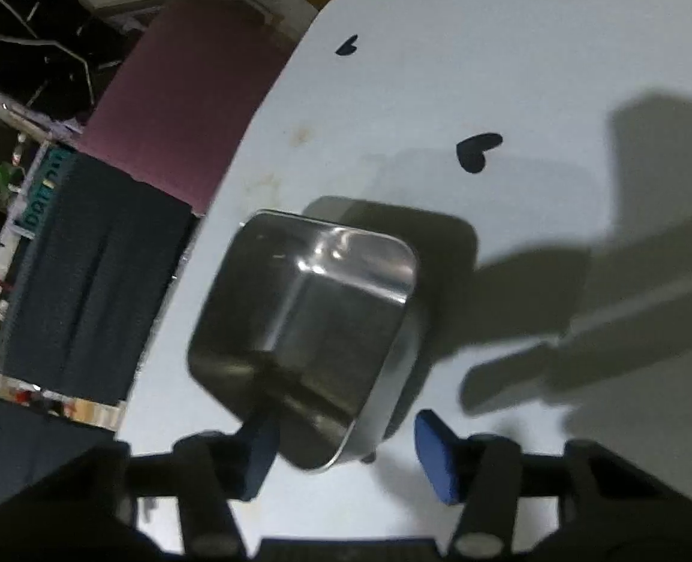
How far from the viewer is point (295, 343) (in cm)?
26.4

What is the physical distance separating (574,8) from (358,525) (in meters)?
0.327

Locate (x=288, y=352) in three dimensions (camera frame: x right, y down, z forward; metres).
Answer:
(-0.034, 0.043, 0.265)

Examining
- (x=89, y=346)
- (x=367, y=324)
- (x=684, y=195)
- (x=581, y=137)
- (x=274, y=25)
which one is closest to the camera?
(x=684, y=195)

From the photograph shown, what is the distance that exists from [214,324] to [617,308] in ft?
0.695

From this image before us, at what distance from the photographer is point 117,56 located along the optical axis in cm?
139.6

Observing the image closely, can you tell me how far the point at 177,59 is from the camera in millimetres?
1429

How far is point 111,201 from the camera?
25.52 inches

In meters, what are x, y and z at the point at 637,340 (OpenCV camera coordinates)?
(0.116, 0.021, 0.149)

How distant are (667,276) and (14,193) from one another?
1972mm

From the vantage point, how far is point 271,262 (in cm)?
26.8

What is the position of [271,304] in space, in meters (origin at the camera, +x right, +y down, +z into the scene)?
(-0.045, 0.014, 0.272)

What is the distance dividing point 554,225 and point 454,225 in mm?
53

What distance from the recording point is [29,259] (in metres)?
0.579

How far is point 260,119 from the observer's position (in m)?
0.397

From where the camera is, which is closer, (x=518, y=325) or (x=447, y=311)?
(x=518, y=325)

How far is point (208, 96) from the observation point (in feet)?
5.021

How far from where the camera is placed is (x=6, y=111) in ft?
4.157

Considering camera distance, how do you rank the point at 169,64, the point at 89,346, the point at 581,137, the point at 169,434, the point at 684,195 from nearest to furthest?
the point at 684,195
the point at 581,137
the point at 169,434
the point at 89,346
the point at 169,64

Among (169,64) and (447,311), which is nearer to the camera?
(447,311)

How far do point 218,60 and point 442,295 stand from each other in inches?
65.69

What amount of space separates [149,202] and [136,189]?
0.034 meters

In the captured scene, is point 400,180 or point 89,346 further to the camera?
point 89,346
